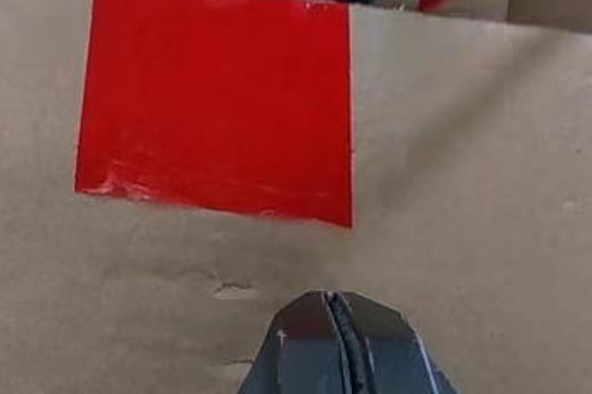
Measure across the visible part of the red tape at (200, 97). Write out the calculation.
True size: about 4.6 cm
Endpoints: (85, 85), (351, 115)
Size in pixels = sqrt((351 - 85)^2 + (115 - 85)^2) = 268 px
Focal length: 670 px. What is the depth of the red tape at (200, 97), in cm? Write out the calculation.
Depth = focal length * true size / size in pixels = 670 * 4.6 / 268 = 11.5 cm
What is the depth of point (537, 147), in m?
0.12
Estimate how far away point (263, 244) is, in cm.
10.9
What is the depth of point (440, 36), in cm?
12.4
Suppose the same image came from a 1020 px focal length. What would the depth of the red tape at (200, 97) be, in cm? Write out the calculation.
Depth = focal length * true size / size in pixels = 1020 * 4.6 / 268 = 17.5 cm
